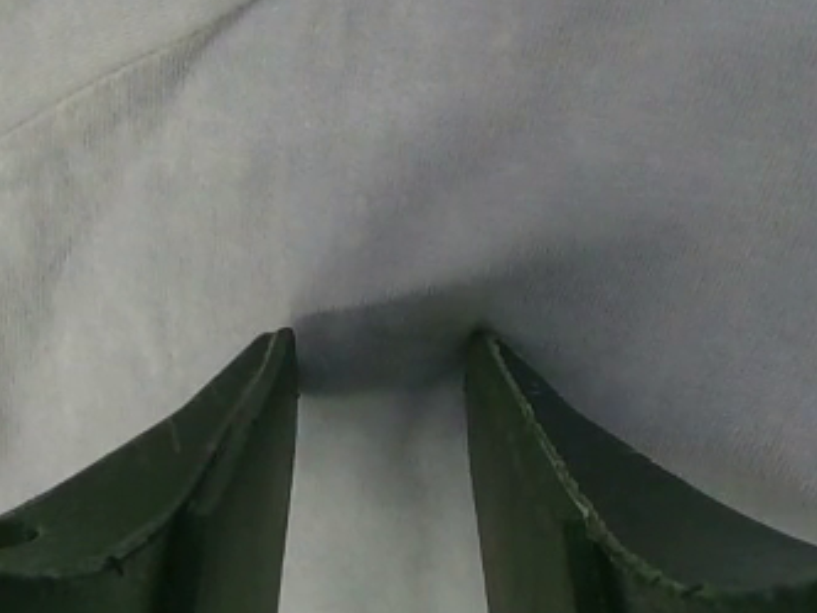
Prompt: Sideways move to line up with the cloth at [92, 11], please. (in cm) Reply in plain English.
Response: My estimate is 4 cm left.

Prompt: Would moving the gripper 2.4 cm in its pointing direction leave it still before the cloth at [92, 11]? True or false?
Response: True

